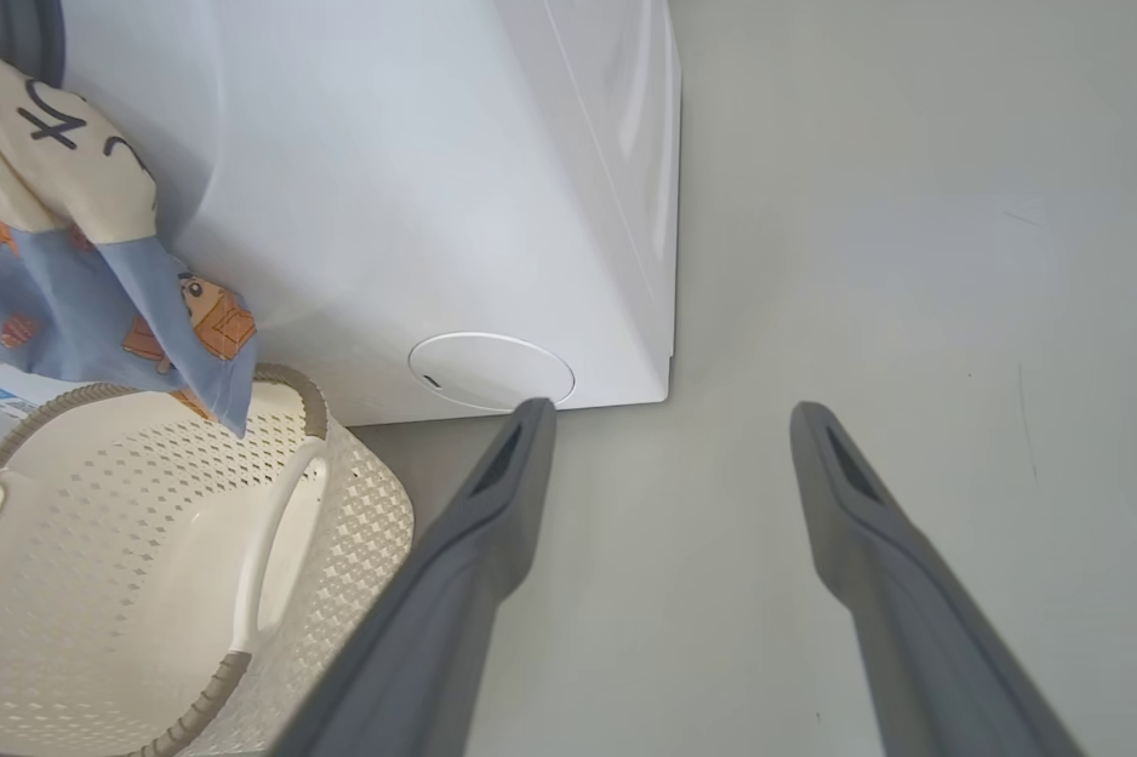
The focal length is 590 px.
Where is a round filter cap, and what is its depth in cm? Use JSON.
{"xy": [490, 368], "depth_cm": 38.1}
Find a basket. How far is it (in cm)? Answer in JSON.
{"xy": [121, 563], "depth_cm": 45.3}
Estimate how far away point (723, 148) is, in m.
0.573
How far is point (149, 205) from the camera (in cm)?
25.7
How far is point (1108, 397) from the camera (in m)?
0.367
